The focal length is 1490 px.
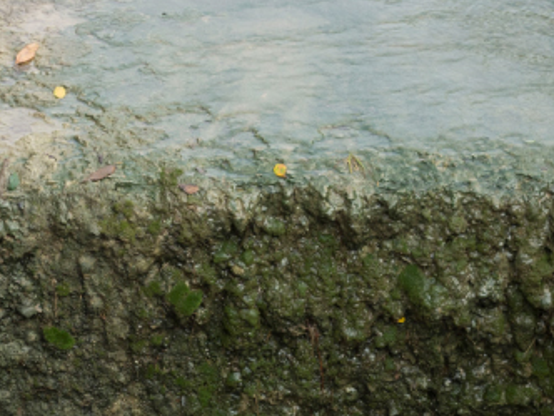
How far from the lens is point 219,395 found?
3791 mm

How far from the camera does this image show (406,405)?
377 centimetres

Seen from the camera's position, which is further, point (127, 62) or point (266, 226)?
point (127, 62)

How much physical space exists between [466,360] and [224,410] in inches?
24.8

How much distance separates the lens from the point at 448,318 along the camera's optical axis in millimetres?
3677

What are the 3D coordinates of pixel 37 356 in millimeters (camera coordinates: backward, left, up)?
(-3781, 594, -373)

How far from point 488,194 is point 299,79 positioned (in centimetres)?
81

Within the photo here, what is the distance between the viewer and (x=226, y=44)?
4.48 meters

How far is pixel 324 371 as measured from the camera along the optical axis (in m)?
3.75

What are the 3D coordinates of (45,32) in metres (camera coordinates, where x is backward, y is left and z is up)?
(-4.59, 0.68, 0.52)

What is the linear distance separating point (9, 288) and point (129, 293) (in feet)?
0.96

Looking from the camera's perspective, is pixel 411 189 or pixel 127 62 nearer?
pixel 411 189

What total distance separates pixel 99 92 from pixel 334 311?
3.16 feet

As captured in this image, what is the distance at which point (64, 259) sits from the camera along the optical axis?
146 inches

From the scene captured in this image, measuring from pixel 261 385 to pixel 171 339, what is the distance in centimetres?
25

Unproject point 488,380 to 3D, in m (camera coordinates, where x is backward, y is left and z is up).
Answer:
(-3.73, -0.53, -0.43)

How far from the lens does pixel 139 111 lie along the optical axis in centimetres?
406

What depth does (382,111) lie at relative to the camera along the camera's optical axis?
13.2 ft

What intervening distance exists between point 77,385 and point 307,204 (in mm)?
746

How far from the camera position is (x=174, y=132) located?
3930 millimetres
